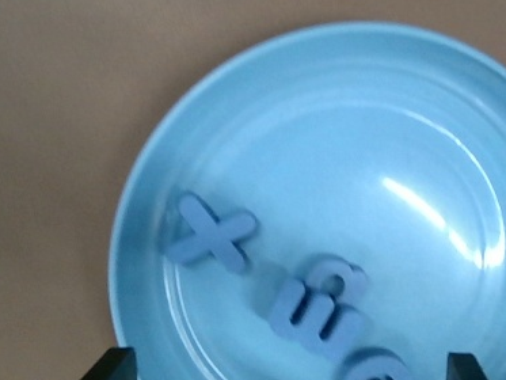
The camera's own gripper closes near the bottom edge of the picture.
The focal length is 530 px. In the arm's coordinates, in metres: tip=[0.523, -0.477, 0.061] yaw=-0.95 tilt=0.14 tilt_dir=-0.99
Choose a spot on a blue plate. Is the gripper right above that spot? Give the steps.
Blue plate: pixel (380, 145)
Going straight down, the gripper lands at: (283, 321)
Offset right in the picture ≈ 0.043 m
Offset up in the picture ≈ 0.069 m
Picture right, in the arm's axes = (cos(yaw), sin(yaw)) = (cos(-0.95), sin(-0.95)) = (0.582, -0.813)
Picture up, in the arm's axes = (-sin(yaw), cos(yaw)) = (0.813, 0.582)
Move = offset right * picture right + offset up * picture up = 0.043 * (0.582, -0.813) + 0.069 * (0.813, 0.582) = (0.081, 0.005) m
Target = tip + move = (0.523, -0.477) + (0.081, 0.005) = (0.604, -0.472) m
Length of the move = sqrt(0.081^2 + 0.005^2) = 0.081 m
Lined up (within 0.02 m)? 0.081 >= 0.02, so no
